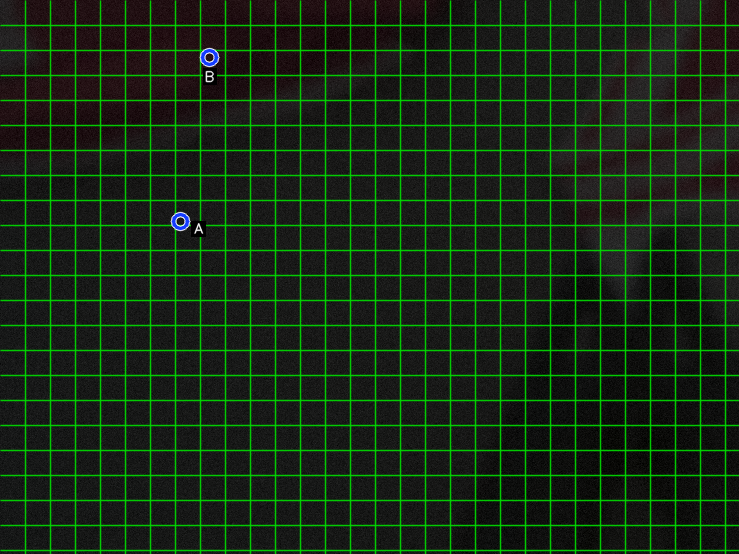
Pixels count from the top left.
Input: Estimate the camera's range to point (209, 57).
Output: 9.9 in
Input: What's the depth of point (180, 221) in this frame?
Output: 9.9 in
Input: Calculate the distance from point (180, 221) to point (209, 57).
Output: 1.8 in
